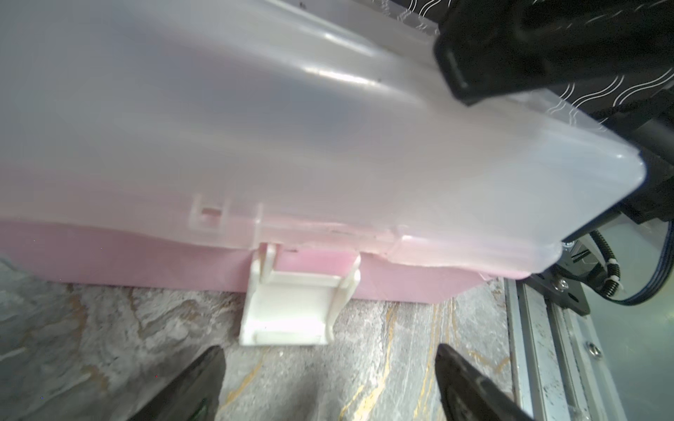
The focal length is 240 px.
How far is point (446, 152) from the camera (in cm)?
7.4
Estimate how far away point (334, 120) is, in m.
0.065
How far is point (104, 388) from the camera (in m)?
0.093
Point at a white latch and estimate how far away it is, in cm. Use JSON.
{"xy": [296, 303], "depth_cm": 11.2}
